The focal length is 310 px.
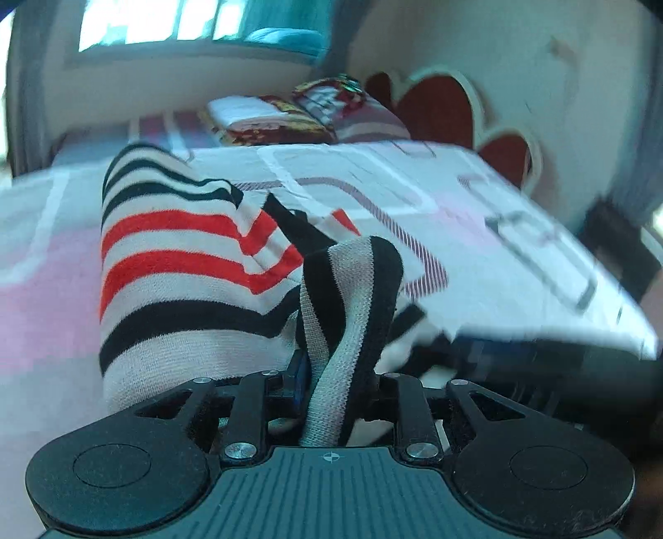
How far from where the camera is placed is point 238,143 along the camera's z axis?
3.796ft

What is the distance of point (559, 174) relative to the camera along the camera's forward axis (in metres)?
1.100

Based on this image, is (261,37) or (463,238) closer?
(463,238)

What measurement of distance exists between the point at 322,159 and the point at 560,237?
1.980 ft

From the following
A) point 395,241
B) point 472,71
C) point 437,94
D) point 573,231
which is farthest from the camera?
point 437,94

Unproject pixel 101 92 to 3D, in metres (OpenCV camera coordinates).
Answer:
(-1.260, -1.059, 1.078)

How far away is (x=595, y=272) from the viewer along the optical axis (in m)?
0.547

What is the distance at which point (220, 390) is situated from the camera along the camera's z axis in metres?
0.089

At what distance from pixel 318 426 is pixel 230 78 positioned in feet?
6.569

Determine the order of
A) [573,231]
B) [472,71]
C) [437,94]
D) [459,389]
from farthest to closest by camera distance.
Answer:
[437,94] > [472,71] > [573,231] > [459,389]

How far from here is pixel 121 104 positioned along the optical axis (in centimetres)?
120.3

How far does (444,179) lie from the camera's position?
61.5cm

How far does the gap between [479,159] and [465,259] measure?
606 mm

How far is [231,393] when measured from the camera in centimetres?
8.9

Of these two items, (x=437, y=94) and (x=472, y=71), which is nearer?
(x=472, y=71)

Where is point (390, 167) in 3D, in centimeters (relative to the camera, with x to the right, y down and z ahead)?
(11.6, -23.9, 58.4)

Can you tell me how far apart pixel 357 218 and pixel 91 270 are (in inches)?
12.71

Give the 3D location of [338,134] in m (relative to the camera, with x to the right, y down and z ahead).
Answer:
(0.030, -0.755, 1.408)

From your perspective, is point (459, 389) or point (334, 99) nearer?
point (459, 389)

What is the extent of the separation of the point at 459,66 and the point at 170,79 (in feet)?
5.467

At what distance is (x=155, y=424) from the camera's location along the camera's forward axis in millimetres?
63

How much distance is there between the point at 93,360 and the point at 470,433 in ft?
0.743

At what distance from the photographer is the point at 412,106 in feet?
5.491
